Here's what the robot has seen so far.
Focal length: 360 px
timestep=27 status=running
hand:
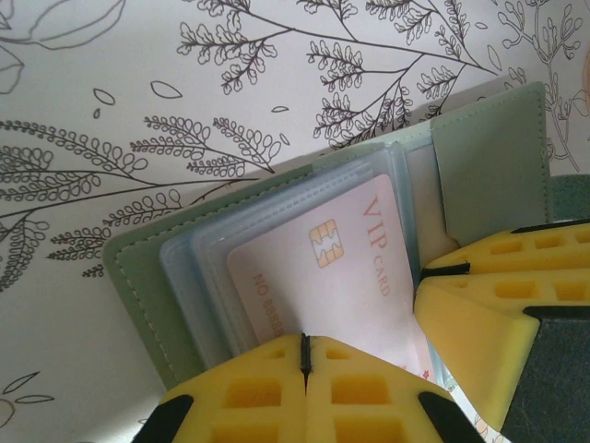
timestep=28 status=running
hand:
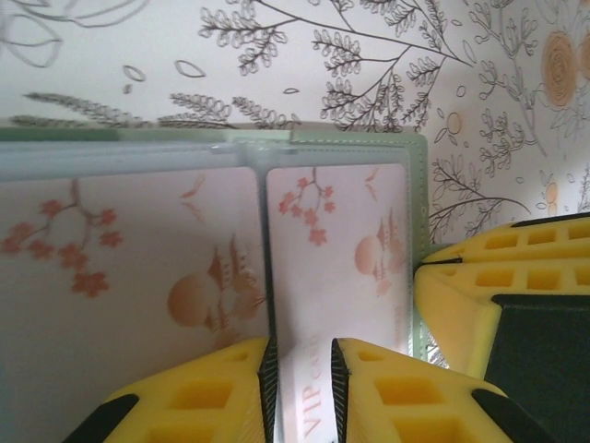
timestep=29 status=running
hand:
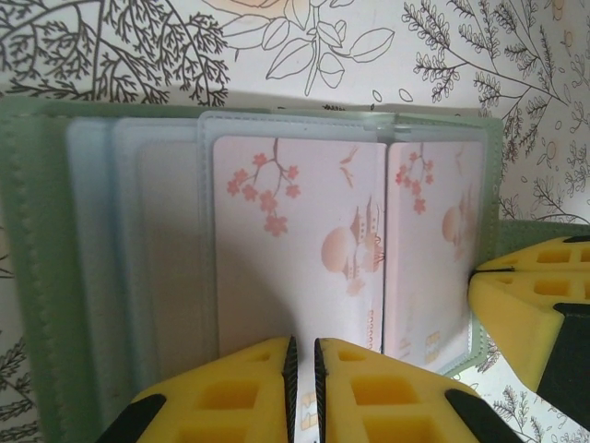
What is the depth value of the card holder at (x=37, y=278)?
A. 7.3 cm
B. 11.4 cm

A

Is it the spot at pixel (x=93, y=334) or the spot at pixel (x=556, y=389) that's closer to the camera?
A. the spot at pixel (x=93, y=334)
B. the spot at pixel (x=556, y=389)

A

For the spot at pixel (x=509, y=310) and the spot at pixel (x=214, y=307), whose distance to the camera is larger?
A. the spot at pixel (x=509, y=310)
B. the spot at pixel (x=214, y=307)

A

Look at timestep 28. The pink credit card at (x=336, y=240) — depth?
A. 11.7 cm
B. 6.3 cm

A

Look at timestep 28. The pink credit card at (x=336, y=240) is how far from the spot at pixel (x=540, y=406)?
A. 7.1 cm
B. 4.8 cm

A

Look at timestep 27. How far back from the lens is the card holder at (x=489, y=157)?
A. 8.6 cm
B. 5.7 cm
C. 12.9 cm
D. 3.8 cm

C

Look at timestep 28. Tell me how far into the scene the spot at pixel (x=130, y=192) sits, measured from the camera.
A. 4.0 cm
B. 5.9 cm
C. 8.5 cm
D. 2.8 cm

C

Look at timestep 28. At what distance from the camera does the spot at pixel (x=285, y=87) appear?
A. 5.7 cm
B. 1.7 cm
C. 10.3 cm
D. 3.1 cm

C

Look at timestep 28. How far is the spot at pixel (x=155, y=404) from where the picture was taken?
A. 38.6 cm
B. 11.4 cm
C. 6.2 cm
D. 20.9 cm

C

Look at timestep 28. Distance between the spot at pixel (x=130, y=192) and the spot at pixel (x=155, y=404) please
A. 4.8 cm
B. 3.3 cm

A

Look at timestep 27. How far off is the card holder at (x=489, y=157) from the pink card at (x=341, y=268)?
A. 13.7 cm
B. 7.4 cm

B

